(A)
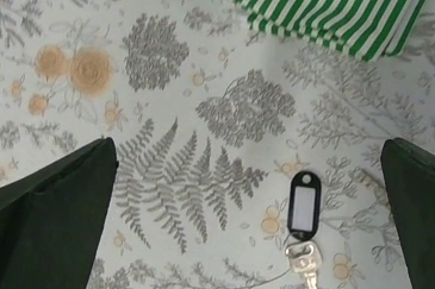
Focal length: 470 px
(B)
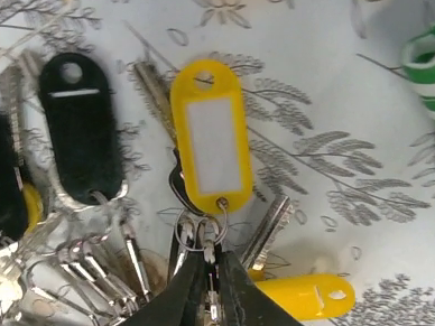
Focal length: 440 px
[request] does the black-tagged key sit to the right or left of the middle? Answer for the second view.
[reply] Left.
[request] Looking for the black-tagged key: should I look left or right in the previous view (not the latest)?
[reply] Right.
